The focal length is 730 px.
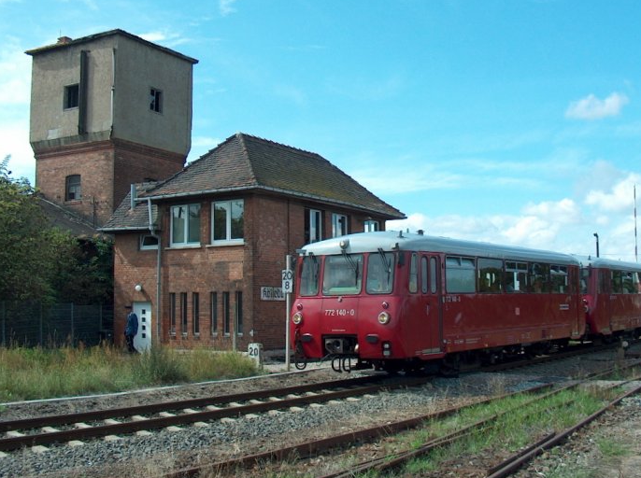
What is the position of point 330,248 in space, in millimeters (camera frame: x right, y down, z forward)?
(204, 204, 15170)

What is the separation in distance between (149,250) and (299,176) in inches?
244

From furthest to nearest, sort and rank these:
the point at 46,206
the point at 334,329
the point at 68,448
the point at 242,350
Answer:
the point at 46,206, the point at 242,350, the point at 334,329, the point at 68,448

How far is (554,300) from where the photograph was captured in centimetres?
2051

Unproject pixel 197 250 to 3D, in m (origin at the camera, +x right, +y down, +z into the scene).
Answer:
(-4.25, 0.41, 25.29)

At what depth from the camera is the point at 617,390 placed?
43.6 ft

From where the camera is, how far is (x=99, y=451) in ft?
28.4

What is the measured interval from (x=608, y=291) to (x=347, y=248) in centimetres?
1389

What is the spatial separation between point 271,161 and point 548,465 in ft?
65.5

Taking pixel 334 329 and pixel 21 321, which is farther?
pixel 21 321

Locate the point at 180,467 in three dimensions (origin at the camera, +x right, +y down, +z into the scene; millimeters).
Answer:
(-1494, 2443, 7801)

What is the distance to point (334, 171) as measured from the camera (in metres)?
31.3

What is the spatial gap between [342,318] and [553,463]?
687 centimetres

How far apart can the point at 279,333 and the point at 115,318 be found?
25.0 ft

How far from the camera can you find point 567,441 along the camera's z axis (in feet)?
30.0

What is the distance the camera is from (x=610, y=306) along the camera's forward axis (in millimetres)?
25217

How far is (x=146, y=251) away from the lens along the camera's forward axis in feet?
88.9

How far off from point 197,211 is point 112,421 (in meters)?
15.5

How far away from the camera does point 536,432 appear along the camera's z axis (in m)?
9.52

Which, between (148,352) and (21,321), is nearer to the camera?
(148,352)

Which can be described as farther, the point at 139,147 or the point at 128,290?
the point at 139,147

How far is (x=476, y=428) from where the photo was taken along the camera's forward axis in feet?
31.0

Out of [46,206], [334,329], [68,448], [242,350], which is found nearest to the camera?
[68,448]
